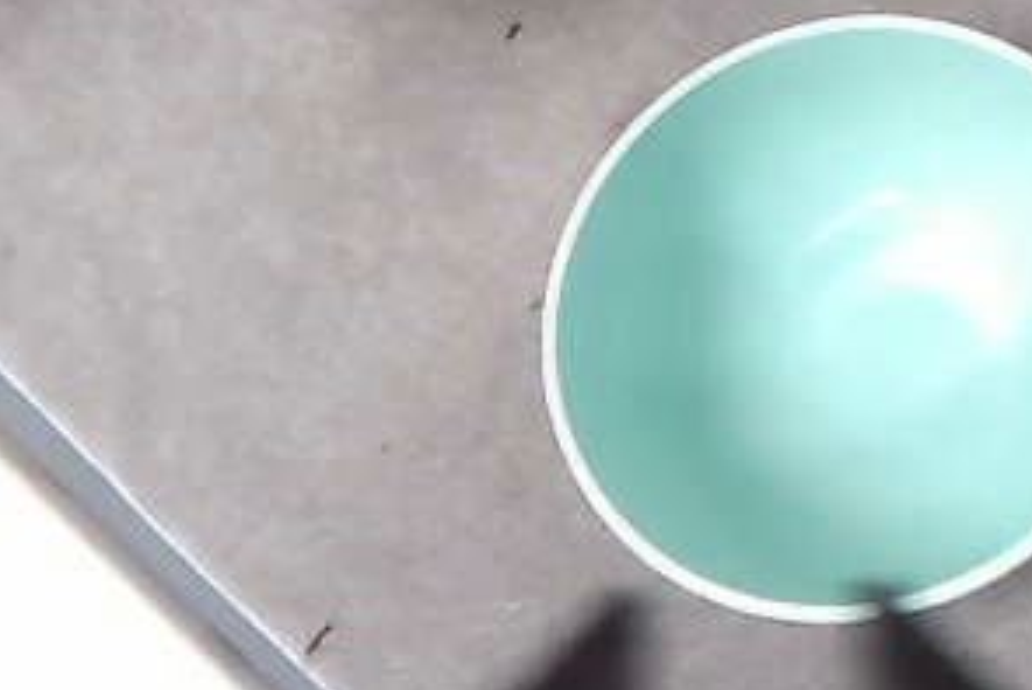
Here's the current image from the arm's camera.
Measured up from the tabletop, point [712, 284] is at 0.7 inches.
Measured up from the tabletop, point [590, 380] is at 1.7 inches.
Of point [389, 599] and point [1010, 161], point [389, 599] is lower.
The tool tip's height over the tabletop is 8.1 inches.
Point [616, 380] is 1.4 inches above the tabletop.
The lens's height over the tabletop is 12.8 inches.
